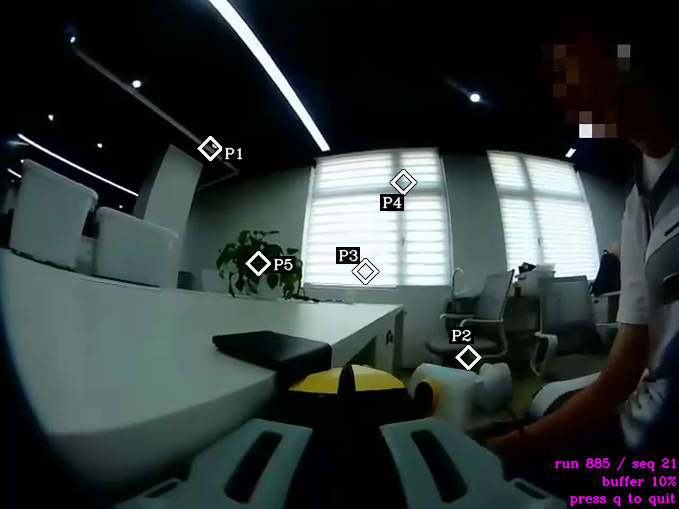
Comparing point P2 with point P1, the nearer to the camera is point P2.
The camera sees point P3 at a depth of 2.42 m.
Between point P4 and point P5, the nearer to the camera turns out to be point P5.
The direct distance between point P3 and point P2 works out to 1.48 m.
